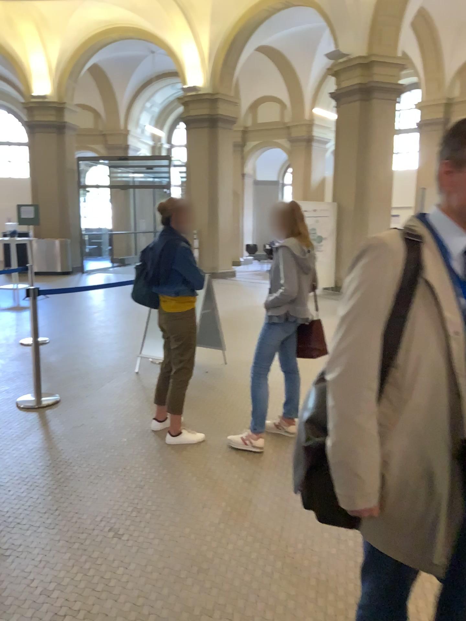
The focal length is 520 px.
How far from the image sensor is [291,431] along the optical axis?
3684 millimetres

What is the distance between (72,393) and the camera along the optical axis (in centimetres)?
451

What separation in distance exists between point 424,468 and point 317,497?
12.6 inches

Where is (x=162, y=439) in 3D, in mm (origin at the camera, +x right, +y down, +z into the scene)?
(-491, 898, 3576)

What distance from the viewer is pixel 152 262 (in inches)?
134

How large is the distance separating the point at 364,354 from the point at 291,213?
7.48 ft

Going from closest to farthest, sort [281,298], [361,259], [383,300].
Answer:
[383,300], [361,259], [281,298]

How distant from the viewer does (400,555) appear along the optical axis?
125 centimetres

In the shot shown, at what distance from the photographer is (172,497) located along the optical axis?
9.35 ft

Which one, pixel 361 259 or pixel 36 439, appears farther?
pixel 36 439

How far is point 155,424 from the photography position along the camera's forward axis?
12.5 ft

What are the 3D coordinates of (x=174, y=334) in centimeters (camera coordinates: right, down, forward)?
(-40, 17, 348)

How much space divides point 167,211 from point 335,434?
2455 mm

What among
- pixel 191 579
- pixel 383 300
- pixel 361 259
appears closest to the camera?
pixel 383 300

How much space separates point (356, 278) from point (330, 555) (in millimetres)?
1650

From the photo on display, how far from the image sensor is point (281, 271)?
10.8ft

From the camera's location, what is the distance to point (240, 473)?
3.14 meters

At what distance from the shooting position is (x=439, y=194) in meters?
1.27

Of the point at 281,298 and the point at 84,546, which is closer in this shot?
the point at 84,546

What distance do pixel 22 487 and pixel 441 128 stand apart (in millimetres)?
2798

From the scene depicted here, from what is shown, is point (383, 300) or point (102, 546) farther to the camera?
point (102, 546)

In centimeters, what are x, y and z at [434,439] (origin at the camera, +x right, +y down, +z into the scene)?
(46, 30, 118)

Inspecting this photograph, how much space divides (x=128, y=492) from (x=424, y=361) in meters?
2.19
